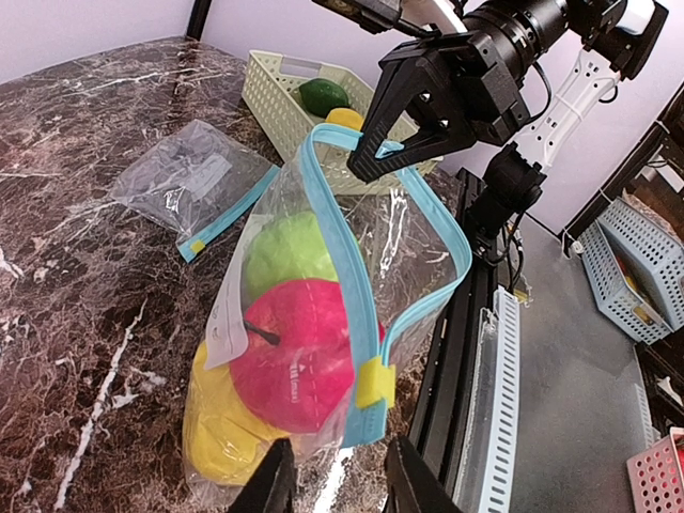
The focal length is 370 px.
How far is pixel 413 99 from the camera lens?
0.683ft

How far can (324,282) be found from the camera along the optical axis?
146mm

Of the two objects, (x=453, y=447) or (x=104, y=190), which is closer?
(x=453, y=447)

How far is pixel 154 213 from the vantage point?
1.019 feet

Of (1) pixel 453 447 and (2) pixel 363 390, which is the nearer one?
(2) pixel 363 390

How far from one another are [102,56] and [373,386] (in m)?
0.71

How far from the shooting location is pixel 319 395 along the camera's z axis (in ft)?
0.45

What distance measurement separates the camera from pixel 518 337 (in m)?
0.43

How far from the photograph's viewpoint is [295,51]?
728mm

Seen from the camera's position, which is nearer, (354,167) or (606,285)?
(354,167)

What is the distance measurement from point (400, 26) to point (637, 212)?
722 mm

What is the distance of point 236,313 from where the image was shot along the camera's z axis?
0.17 meters

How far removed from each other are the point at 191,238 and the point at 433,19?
0.26 m

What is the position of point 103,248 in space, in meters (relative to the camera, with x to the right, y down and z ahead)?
(-0.202, -0.008, 0.280)

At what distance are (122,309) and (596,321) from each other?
2.411 ft

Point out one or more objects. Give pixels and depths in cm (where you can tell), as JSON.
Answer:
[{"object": "bag", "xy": [417, 280]}, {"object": "yellow slider", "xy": [374, 383], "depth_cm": 10.0}]

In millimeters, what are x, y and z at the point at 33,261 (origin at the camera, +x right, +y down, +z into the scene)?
(-253, 3, 239)

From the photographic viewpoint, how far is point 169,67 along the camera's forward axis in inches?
21.65
